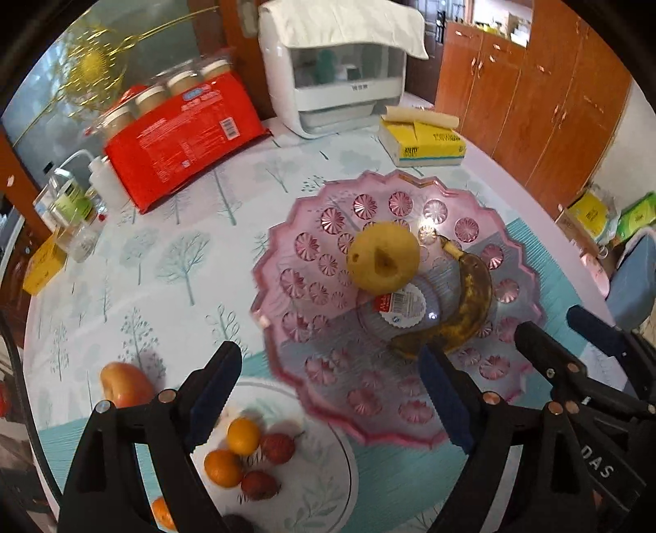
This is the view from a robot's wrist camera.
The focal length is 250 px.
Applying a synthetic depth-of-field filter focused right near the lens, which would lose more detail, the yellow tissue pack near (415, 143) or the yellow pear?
The yellow tissue pack.
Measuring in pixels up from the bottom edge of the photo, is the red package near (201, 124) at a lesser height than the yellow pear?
No.
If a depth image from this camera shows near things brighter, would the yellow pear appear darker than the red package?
No.
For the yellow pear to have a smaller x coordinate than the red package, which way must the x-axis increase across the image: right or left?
Left.
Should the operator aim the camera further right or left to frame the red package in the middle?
Left.
